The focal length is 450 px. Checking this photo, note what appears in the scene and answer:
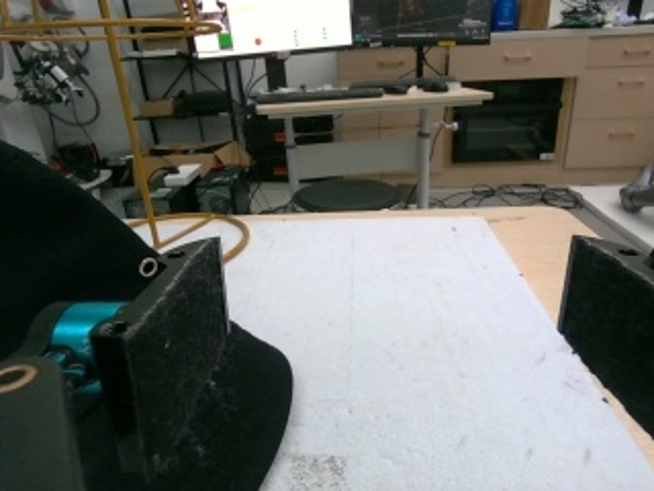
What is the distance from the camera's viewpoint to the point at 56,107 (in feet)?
10.394

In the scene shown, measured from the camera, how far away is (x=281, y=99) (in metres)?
1.570

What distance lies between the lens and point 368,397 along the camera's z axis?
0.215 m

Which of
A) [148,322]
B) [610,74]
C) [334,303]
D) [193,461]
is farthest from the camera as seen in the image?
[610,74]

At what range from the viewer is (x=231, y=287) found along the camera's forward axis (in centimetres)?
32.9

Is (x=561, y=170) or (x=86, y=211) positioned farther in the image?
(x=561, y=170)

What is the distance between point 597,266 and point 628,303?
1.1 centimetres

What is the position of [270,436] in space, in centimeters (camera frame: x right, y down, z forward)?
(-2.3, 8.0, 18.6)

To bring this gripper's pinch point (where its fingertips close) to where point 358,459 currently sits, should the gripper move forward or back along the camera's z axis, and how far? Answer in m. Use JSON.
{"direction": "forward", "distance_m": 0.071}

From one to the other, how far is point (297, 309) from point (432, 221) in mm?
188

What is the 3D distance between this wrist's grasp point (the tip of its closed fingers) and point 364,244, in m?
0.273

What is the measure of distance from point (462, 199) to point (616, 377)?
252.2cm

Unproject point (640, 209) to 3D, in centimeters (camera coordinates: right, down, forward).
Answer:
(150.0, -17.1, 204.3)

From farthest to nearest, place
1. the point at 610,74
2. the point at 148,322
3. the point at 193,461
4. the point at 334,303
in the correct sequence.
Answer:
the point at 610,74, the point at 334,303, the point at 193,461, the point at 148,322

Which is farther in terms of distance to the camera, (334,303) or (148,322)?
(334,303)

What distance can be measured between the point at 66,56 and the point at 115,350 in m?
3.453

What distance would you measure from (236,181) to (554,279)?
167.2 centimetres

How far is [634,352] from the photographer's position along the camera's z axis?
3.02 inches

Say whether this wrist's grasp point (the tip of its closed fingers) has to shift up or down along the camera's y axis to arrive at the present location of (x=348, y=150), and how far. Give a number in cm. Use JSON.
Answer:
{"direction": "up", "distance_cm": 43.2}

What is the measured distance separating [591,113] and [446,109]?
0.821m

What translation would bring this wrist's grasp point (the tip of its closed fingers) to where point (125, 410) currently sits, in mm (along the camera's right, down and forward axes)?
(-44, 18, -46)

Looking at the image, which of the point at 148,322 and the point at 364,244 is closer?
the point at 148,322

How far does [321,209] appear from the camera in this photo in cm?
118.8

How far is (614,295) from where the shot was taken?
8.2cm

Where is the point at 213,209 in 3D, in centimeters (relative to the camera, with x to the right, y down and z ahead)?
(-45.9, -14.6, 183.1)

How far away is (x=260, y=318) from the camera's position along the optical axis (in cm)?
28.7

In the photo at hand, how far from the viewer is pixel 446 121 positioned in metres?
2.562
